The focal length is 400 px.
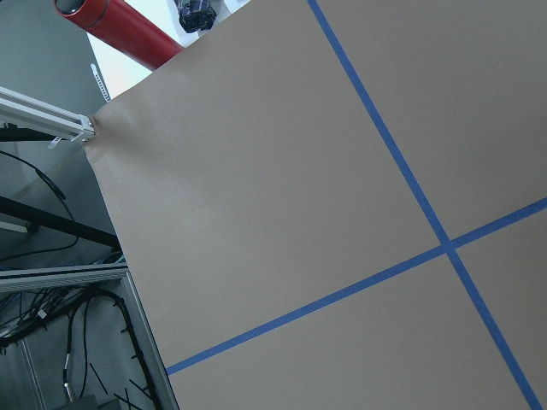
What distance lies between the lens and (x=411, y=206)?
1.447ft

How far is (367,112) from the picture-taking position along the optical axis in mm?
467

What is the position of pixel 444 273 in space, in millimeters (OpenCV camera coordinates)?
(182, 71, 424)

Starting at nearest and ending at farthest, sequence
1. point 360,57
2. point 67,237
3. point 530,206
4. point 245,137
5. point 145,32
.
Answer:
point 530,206, point 360,57, point 245,137, point 145,32, point 67,237

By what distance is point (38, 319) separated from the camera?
128.0 centimetres

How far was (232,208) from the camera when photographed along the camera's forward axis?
517 millimetres

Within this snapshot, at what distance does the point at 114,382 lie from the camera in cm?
142.5

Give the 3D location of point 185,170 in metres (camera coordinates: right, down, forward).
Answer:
(-0.122, -0.051, 0.545)

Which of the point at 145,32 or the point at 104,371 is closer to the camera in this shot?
the point at 145,32

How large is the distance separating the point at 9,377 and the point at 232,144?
168.3 centimetres

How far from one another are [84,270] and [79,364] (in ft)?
1.512

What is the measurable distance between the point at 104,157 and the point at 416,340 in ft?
1.596

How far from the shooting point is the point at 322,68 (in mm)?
490

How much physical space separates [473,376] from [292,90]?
38.0cm

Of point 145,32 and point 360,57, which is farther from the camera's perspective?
point 145,32

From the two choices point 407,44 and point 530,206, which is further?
point 407,44

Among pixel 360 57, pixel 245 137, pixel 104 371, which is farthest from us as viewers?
pixel 104 371

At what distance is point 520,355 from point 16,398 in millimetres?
1858

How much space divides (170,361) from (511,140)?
48.6cm

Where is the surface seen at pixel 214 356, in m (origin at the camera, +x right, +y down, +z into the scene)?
(-0.075, 0.191, 0.508)

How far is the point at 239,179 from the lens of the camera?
51.6 centimetres

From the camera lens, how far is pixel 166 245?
1.788ft

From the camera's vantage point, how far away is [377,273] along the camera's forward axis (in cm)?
44.8
